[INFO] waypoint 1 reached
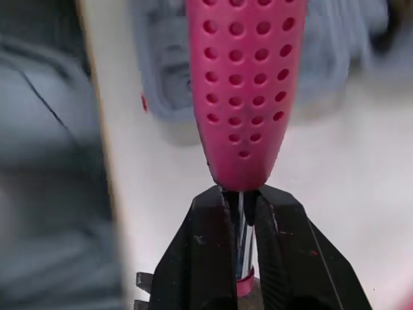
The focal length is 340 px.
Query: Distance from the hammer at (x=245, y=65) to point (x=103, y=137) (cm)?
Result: around 19.1 cm
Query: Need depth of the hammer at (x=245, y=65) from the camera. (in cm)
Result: around 6.1 cm
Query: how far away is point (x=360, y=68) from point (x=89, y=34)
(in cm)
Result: around 17.8 cm
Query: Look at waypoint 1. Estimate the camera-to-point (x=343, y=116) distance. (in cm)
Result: around 19.8 cm
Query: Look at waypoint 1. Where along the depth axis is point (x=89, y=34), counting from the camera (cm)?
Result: around 23.5 cm
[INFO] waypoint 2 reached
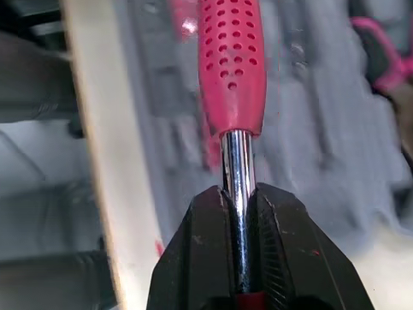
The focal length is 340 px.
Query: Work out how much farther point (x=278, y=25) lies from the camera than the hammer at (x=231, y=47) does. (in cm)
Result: around 10.0 cm
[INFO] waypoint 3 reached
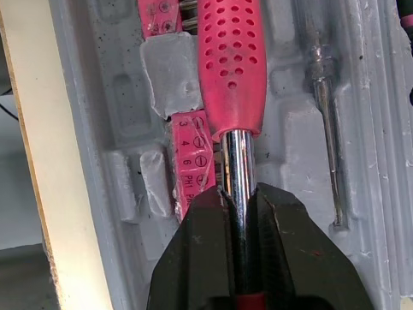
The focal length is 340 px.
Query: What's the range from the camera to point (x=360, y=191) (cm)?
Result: around 13.5 cm
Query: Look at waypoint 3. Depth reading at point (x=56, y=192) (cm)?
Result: around 16.6 cm
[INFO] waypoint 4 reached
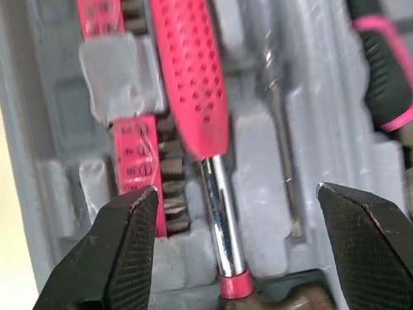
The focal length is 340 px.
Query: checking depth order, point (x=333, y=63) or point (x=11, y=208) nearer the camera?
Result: point (x=333, y=63)
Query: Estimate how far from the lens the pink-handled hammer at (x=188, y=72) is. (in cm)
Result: around 12.7 cm
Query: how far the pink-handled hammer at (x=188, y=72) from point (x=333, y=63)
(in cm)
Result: around 5.5 cm
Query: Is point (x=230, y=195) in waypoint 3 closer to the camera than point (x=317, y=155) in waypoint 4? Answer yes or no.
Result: yes
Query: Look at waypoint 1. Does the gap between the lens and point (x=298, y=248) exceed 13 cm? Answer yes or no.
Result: no
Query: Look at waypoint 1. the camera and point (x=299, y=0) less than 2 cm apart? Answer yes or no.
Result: no
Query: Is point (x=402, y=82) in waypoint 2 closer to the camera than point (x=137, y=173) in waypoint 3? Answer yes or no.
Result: no
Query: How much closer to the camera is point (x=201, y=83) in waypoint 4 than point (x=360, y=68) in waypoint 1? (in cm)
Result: 6.3 cm
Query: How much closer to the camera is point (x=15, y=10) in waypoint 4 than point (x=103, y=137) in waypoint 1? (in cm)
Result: 10.0 cm
